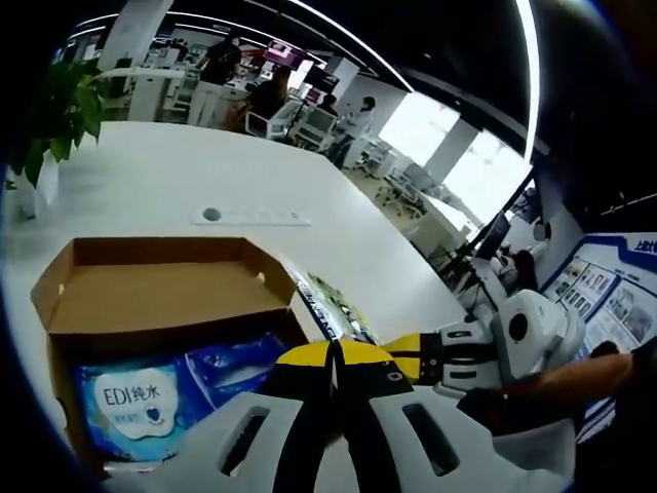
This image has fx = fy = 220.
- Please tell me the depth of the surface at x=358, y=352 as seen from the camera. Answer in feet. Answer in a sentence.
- The camera's distance to the surface at x=358, y=352 comes out to 0.3 ft.
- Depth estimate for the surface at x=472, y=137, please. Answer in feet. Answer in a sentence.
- As far as I can tell, the surface at x=472, y=137 is 12.3 ft from the camera.
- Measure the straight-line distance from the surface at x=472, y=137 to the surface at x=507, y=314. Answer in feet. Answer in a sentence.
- A straight line from the surface at x=472, y=137 to the surface at x=507, y=314 would be 17.3 ft long.
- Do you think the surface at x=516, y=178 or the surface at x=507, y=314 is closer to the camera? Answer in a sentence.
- Comparing the surface at x=516, y=178 with the surface at x=507, y=314, the nearer to the camera is the surface at x=507, y=314.
